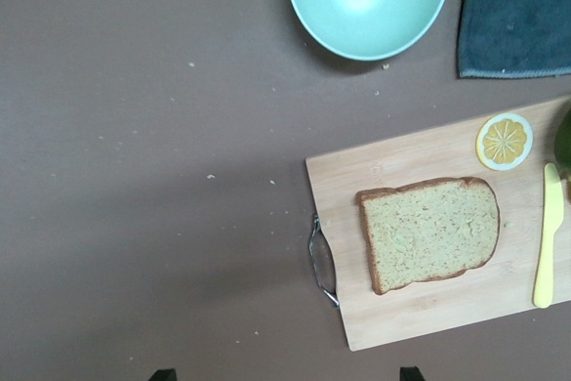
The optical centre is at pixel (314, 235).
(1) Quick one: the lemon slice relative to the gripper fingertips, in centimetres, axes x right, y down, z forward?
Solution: [20.9, -16.2, 22.4]
